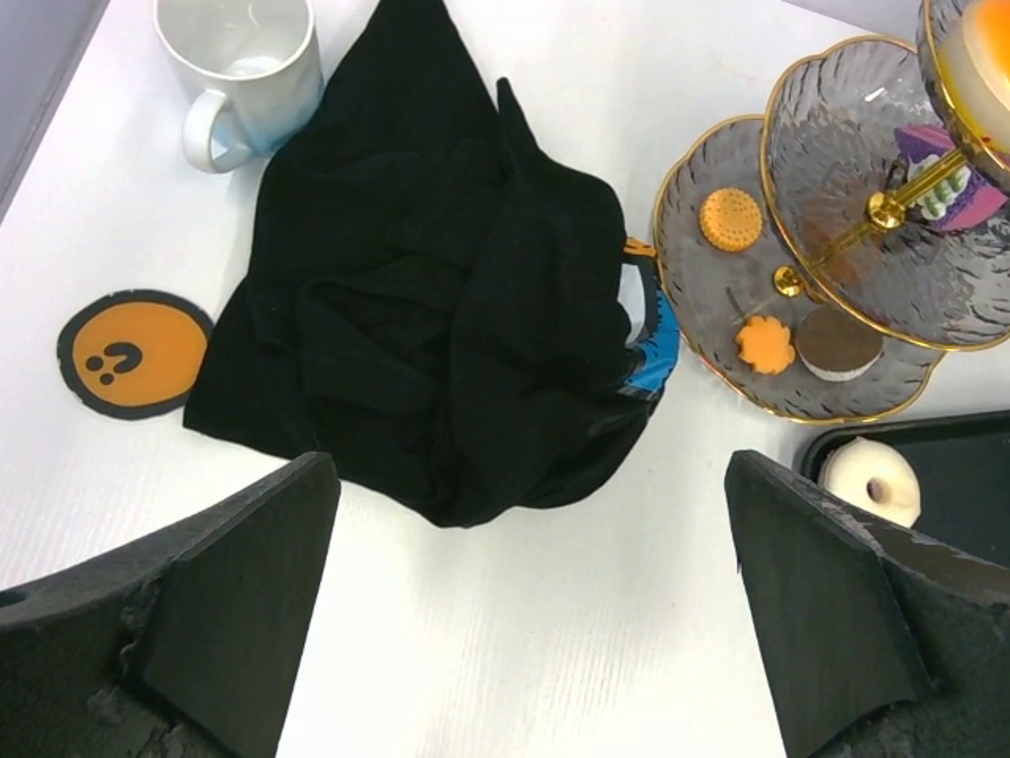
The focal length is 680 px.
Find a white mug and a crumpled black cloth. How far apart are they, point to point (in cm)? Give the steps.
White mug: pixel (243, 56), depth ~ 43.4 cm
Crumpled black cloth: pixel (428, 300), depth ~ 39.9 cm
Difference across the image ~ 20.4 cm
Depth difference = 43.4 - 39.9 = 3.5 cm
Total distance = sqrt(difference across the image**2 + depth difference**2) = sqrt(20.4**2 + 3.5**2) = 20.7 cm
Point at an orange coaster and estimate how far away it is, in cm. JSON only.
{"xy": [133, 351], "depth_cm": 41.4}
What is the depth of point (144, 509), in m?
0.394
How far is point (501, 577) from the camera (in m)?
0.424
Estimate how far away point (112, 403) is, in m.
0.404
